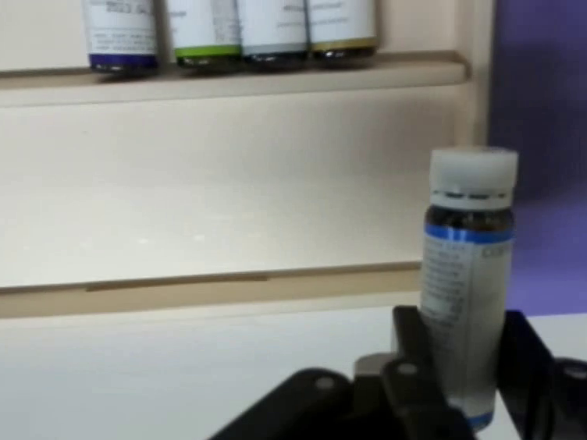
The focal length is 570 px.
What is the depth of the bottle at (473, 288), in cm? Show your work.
True size ≈ 2.3 cm
Edge pixels: (421, 285), (506, 291)
Size in the image = √((506 − 421)² + (291 − 285)²) = 85 px
Depth = focal length × true size / size in the image = 570 × 2.3 / 85 = 15.4 cm
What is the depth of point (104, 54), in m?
0.203
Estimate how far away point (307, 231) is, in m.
0.251
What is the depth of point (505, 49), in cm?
22.5
